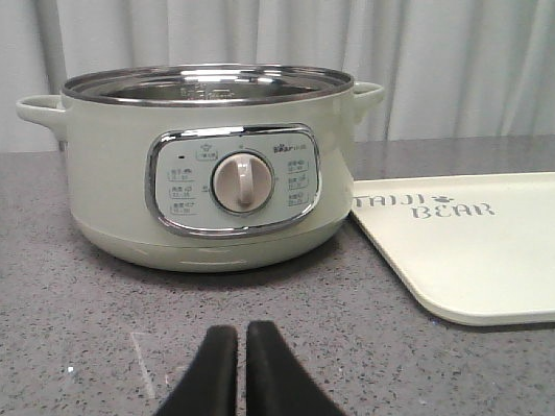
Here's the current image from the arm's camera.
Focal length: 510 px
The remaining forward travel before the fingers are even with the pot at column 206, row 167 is 22 centimeters.
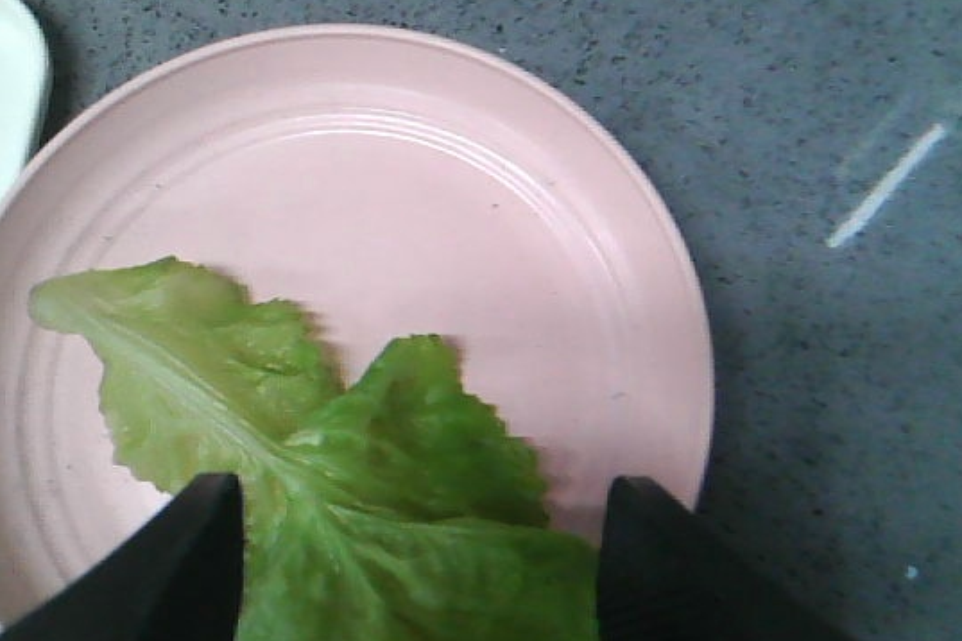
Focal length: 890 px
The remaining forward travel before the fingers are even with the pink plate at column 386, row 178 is 16 centimeters.
